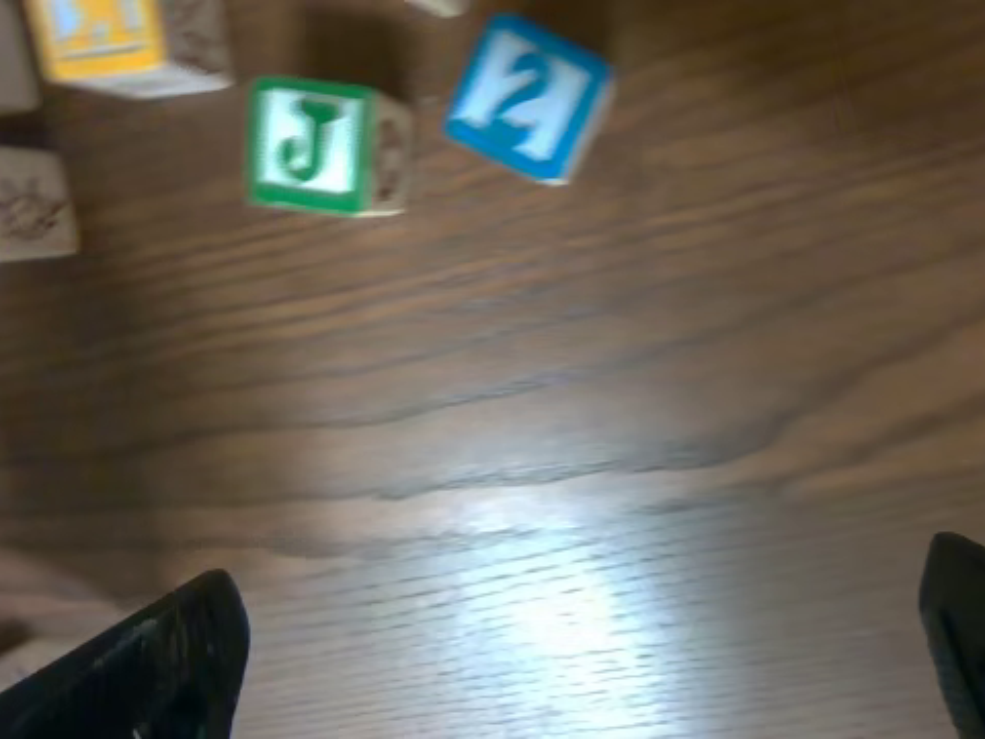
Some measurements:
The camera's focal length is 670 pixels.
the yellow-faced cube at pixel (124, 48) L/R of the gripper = left
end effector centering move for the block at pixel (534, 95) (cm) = left: 1 and up: 6
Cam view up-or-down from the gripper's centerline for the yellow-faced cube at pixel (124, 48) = up
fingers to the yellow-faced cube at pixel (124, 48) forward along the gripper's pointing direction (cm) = 10
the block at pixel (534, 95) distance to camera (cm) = 15
